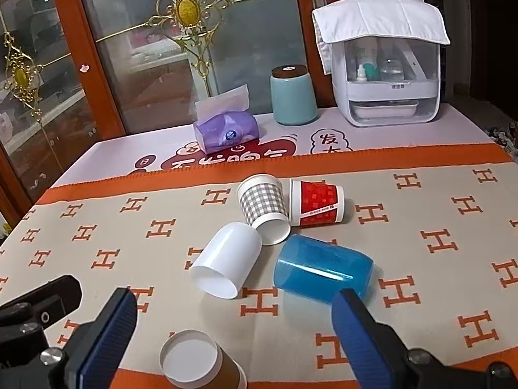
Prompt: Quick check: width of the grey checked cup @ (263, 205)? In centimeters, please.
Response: ~6.1 centimeters.

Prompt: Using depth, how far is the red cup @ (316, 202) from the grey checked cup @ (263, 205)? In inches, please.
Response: ~2.9 inches.

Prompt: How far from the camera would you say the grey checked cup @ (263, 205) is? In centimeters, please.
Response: ~42.6 centimeters.

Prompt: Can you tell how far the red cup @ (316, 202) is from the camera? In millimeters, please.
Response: ~422 millimeters.

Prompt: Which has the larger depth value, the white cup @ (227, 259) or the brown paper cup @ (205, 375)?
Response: The white cup.

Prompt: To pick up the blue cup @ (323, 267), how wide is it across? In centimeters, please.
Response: ~6.6 centimeters.

